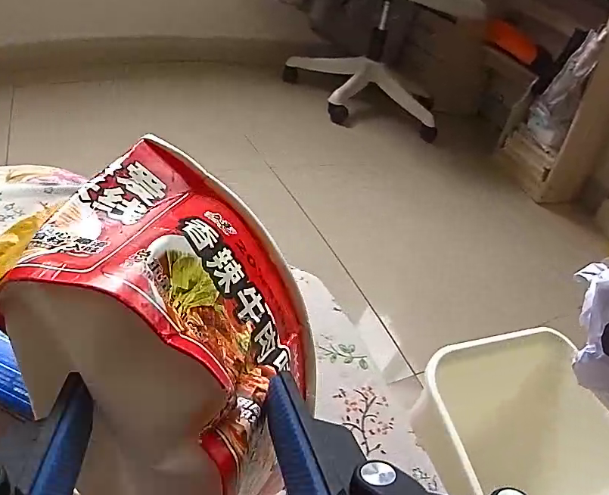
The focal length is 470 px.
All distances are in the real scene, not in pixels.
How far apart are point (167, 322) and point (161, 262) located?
0.051 ft

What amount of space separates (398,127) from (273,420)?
58.03 inches

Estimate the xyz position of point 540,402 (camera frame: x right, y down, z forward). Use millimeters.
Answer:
(277, 163, 460)

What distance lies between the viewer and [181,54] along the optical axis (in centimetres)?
150.0

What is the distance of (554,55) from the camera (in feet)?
4.600

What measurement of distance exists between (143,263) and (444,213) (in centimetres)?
110.0

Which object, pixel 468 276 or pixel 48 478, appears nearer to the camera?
pixel 48 478

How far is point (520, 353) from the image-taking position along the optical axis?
437mm

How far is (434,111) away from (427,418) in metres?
1.588

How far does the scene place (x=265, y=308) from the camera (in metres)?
0.121

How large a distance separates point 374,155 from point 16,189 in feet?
3.310

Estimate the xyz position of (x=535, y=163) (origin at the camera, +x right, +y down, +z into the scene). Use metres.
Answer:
(0.758, -0.268, 1.358)

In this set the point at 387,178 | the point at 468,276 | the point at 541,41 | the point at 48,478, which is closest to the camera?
the point at 48,478

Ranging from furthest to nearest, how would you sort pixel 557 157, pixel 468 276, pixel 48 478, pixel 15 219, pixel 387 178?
pixel 557 157 > pixel 387 178 > pixel 468 276 > pixel 15 219 > pixel 48 478

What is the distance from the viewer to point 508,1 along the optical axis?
153.5 centimetres

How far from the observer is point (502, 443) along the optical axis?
49.9 cm

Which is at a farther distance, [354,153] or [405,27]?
[405,27]

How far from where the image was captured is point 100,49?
53.30 inches

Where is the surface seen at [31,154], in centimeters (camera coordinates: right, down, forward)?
(-60.2, -22.2, 90.7)

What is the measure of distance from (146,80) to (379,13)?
0.809 metres

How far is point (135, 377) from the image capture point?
0.093 meters

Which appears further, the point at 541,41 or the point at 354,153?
the point at 541,41

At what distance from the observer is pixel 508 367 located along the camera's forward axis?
439mm
